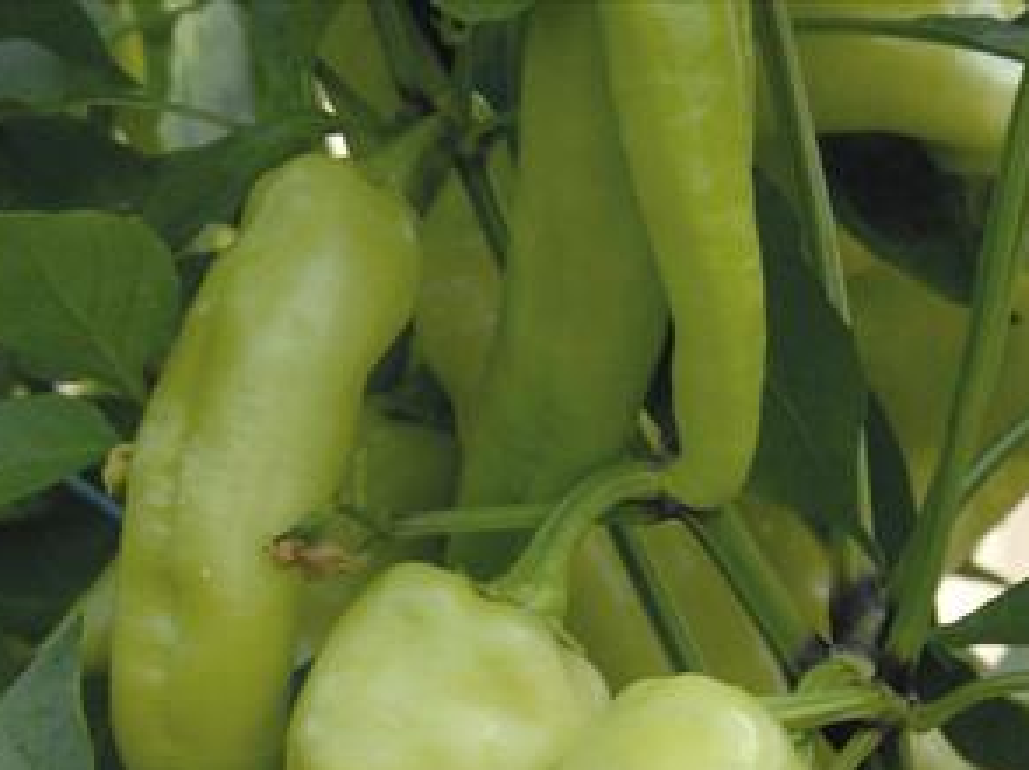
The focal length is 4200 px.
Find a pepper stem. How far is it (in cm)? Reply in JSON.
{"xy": [568, 533], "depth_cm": 73.4}
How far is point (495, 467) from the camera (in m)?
0.757
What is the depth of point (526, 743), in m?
0.701
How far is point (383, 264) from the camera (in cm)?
73.3
